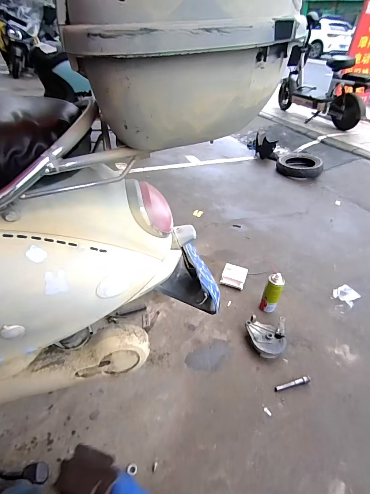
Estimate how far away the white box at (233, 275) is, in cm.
138.9
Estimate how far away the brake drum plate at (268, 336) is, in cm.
109.8
